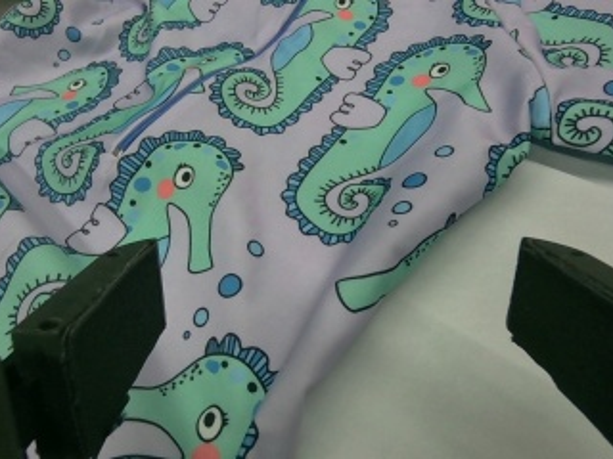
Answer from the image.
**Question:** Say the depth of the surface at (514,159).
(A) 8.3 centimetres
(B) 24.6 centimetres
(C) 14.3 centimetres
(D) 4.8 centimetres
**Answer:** (C) 14.3 centimetres

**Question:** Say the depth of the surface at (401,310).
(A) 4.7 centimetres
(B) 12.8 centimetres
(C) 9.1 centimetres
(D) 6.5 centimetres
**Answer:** (B) 12.8 centimetres

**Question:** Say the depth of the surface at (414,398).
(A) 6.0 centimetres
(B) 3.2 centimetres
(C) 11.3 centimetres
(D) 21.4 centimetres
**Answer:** (C) 11.3 centimetres

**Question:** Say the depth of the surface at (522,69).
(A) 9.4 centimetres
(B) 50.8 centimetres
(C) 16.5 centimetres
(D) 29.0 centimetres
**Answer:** (C) 16.5 centimetres

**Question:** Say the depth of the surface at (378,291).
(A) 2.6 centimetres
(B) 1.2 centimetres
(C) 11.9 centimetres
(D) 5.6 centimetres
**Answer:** (C) 11.9 centimetres

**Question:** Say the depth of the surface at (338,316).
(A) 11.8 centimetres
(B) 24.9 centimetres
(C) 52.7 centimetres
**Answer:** (A) 11.8 centimetres

